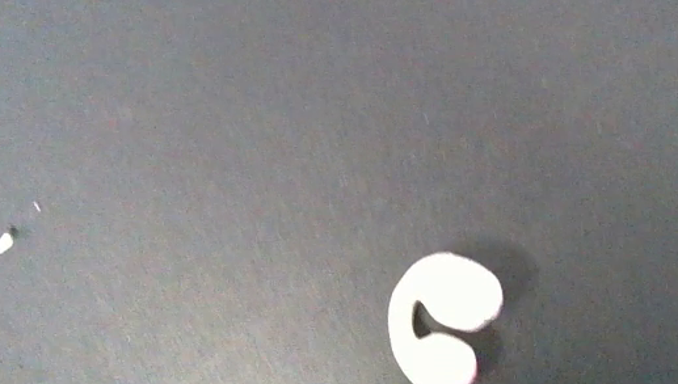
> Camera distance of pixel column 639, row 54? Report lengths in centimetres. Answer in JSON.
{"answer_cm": 12.6}
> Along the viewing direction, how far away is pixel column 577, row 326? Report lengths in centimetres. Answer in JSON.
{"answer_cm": 11.5}
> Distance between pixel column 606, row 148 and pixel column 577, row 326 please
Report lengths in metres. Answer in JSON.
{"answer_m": 0.040}
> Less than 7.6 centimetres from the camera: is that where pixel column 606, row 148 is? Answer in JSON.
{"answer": false}
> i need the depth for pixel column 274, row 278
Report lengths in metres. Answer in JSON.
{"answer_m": 0.142}
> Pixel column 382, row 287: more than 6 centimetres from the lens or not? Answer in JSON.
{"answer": true}
